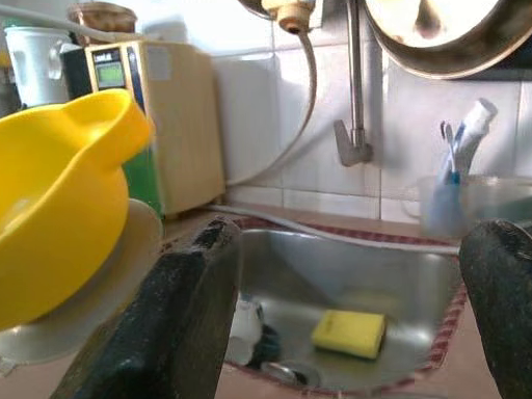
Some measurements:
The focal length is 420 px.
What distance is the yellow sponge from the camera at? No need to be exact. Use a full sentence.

Along the camera's viewing axis, the yellow sponge is 60 cm out.

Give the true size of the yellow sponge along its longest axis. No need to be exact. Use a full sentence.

Based on the photo, the length of the yellow sponge is estimated at 9 cm.

